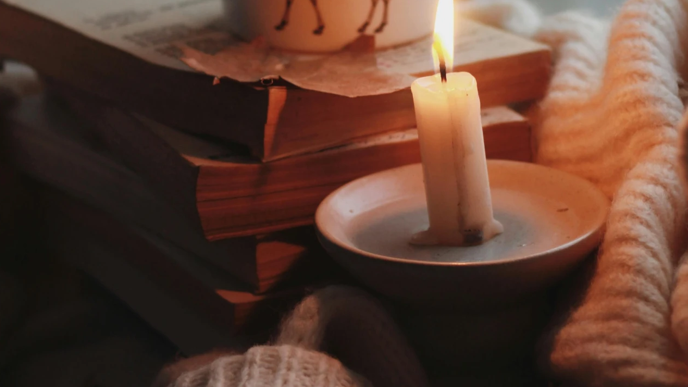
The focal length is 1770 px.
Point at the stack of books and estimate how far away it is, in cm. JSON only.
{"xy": [210, 136], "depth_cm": 57.9}
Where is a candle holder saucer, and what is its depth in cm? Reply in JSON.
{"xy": [463, 272], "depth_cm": 50.6}
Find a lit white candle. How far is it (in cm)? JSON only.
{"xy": [453, 145], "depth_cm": 52.6}
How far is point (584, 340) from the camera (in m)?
0.505
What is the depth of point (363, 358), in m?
0.534
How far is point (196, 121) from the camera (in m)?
0.578
